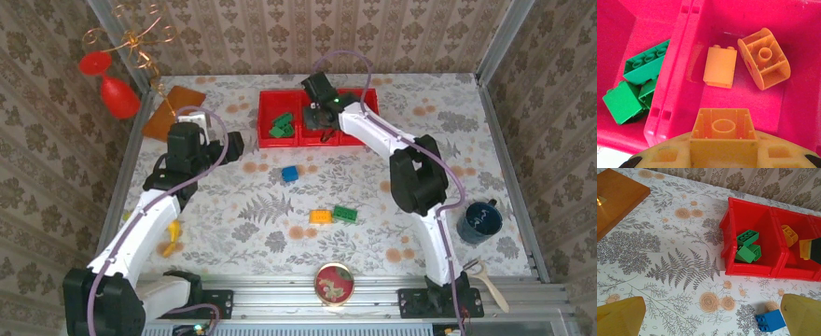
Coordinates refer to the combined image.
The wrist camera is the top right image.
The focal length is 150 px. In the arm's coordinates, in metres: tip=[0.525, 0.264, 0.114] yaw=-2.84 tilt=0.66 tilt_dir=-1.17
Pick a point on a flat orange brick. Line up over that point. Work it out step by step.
Flat orange brick: at (720, 67)
Where the gripper would land: (722, 138)
Error right in the picture ~ -0.005 m
Error up in the picture ~ 0.065 m
Picture right, in the arm's axes = (cos(yaw), sin(yaw)) = (cos(-2.84), sin(-2.84)) = (-0.955, -0.297)
Picture up, in the arm's axes = (-sin(yaw), cos(yaw)) = (0.297, -0.955)
Move = error right * picture right + error up * picture up = -0.005 * (-0.955, -0.297) + 0.065 * (0.297, -0.955) = (0.024, -0.061) m
Goal = tip + move = (0.525, 0.264) + (0.024, -0.061) = (0.549, 0.203) m
Length of the move = sqrt(0.024**2 + (-0.061)**2) = 0.066 m
Lined up already (within 0.02 m)? 0.066 >= 0.02, so no
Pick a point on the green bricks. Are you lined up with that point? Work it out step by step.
Green bricks: at (633, 80)
Where the gripper would land: (722, 138)
Error right in the picture ~ -0.105 m
Error up in the picture ~ 0.055 m
Picture right, in the arm's axes = (cos(yaw), sin(yaw)) = (cos(-2.84), sin(-2.84)) = (-0.955, -0.297)
Picture up, in the arm's axes = (-sin(yaw), cos(yaw)) = (0.297, -0.955)
Move = error right * picture right + error up * picture up = -0.105 * (-0.955, -0.297) + 0.055 * (0.297, -0.955) = (0.117, -0.021) m
Goal = tip + move = (0.525, 0.264) + (0.117, -0.021) = (0.642, 0.243) m
Length of the move = sqrt(0.117**2 + (-0.021)**2) = 0.119 m
Lined up (within 0.02 m)? 0.119 >= 0.02, so no
